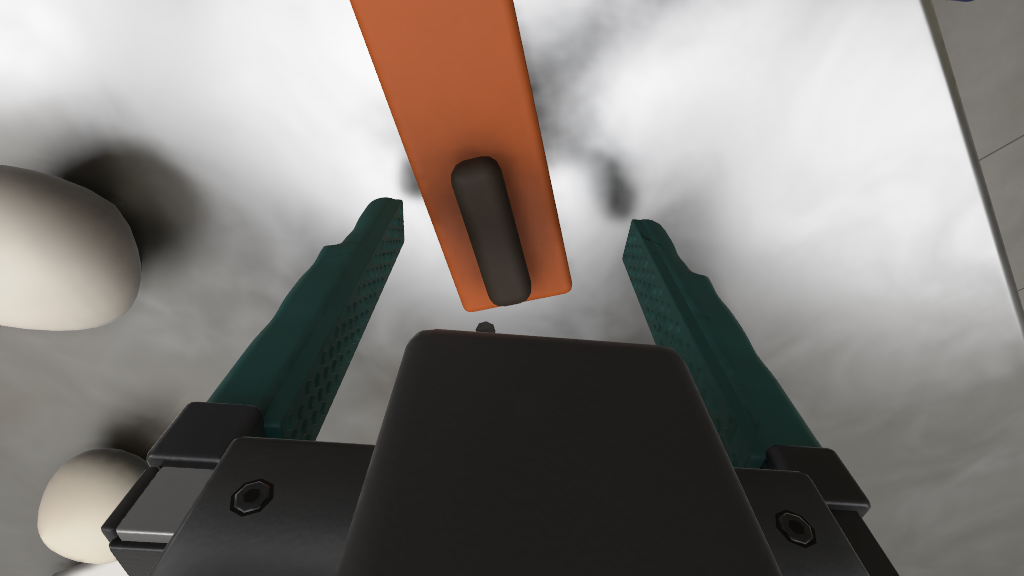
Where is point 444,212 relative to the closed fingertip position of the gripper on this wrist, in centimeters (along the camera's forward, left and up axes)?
(1.1, 2.8, 0.8)

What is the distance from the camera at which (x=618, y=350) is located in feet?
0.165

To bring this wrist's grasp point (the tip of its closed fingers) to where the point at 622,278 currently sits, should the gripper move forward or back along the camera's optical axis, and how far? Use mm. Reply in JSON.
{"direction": "forward", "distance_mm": 36}

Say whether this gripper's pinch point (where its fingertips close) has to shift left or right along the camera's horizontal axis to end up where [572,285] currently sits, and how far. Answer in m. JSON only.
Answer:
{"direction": "right", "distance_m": 0.026}

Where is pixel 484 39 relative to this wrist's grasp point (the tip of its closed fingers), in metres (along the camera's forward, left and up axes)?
(-0.021, 0.010, 0.058)

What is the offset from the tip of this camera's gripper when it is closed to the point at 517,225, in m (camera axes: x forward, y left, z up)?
(0.014, -0.001, 0.004)

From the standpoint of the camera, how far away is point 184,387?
9.53 inches

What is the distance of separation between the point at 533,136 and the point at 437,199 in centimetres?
4.3

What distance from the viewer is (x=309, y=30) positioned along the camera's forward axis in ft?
0.501

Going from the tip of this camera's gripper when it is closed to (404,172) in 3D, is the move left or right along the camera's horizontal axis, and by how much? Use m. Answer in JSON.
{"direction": "left", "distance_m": 0.043}

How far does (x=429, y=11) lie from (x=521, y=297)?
10.2 centimetres

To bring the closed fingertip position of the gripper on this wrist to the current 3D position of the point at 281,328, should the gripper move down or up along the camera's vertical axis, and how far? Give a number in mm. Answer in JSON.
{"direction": "down", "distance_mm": 30}

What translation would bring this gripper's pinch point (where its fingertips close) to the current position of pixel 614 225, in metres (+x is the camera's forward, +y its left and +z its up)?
(0.023, -0.041, 0.005)

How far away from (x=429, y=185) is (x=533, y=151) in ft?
0.134

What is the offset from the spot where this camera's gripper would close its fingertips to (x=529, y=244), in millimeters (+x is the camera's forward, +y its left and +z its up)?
(19, -6, -3)

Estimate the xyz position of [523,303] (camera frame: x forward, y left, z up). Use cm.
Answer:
(21.1, -0.5, -0.7)

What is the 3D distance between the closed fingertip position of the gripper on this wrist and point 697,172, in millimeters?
75

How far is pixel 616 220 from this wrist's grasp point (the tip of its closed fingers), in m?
0.047

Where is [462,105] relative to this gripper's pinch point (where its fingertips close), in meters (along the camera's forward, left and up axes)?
(-0.010, 0.019, 0.041)

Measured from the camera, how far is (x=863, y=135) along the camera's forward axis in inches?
6.67
